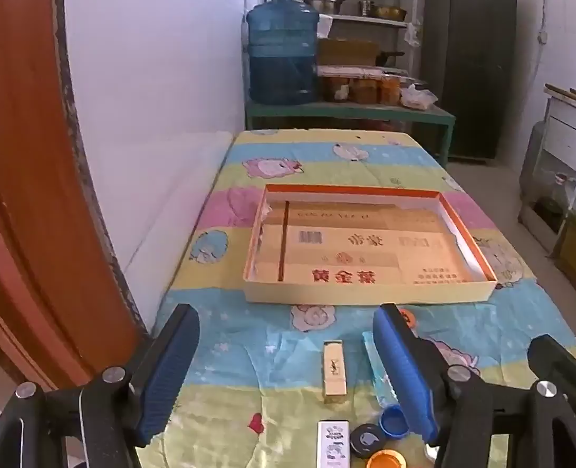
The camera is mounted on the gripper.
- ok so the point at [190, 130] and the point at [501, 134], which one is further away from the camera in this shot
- The point at [501, 134].
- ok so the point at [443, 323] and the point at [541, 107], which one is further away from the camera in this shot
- The point at [541, 107].
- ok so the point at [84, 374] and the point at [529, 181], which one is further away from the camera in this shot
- The point at [529, 181].
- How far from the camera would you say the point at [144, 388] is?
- About 7.4 cm.
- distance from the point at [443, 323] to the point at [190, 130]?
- About 44.2 cm.
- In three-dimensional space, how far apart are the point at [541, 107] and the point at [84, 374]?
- About 258.0 cm.
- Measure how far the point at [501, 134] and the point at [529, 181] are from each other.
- About 97.3 cm.
